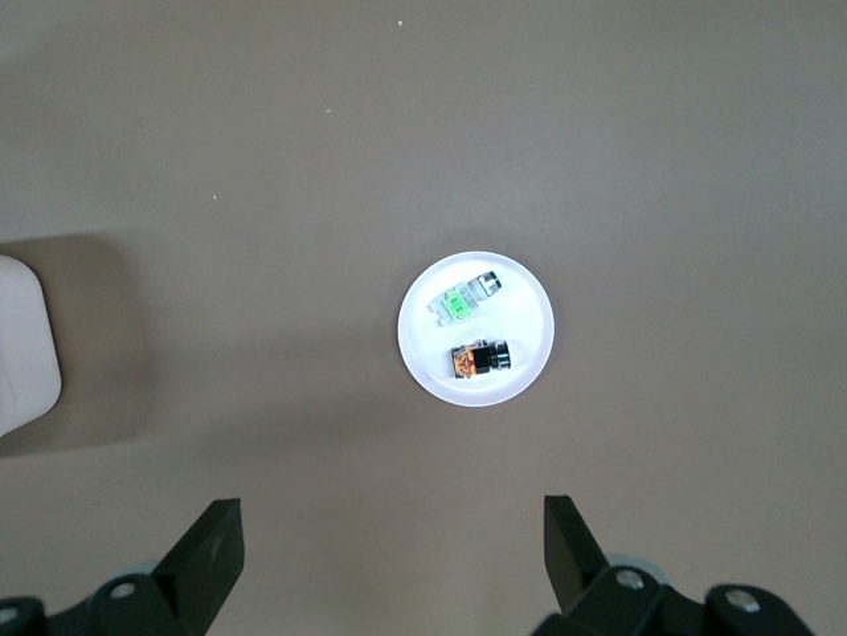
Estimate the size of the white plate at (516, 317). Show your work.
True size ≈ 18.3 cm
Opposite edges: (476, 252), (476, 406)
Size in the image = 406 - 252 = 154 px
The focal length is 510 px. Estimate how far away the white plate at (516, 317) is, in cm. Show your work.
Depth = focal length * true size / size in the image = 510 * 18.3 / 154 = 60.6 cm
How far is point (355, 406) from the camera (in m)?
0.631
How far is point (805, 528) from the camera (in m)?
0.654
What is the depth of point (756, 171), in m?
0.603
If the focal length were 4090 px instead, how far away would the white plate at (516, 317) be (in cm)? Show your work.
Depth = focal length * true size / size in the image = 4090 * 18.3 / 154 = 486.0 cm
